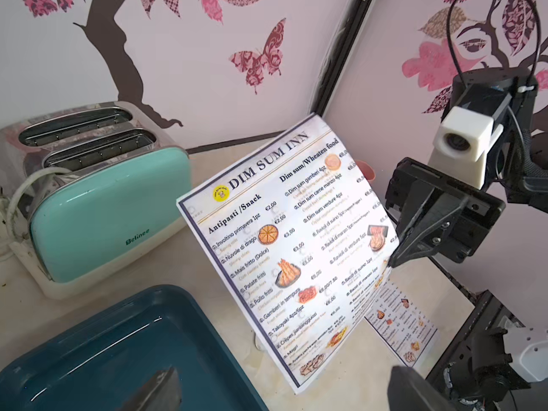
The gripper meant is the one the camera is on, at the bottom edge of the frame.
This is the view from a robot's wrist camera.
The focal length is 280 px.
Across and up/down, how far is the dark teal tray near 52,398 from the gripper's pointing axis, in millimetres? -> Left by 298 mm, then down by 270 mm
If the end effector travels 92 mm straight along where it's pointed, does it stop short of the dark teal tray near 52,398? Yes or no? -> Yes
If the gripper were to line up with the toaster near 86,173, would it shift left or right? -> Left
